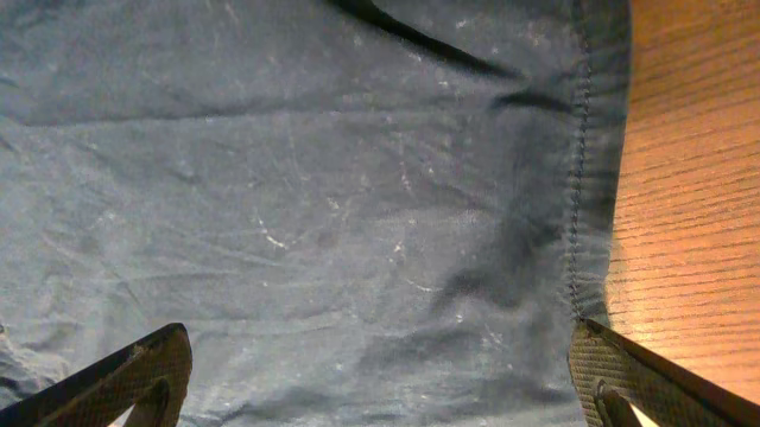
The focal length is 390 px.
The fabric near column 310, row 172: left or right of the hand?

Left, I think.

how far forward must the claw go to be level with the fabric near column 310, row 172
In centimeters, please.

The fabric near column 310, row 172 is 8.7 cm ahead.

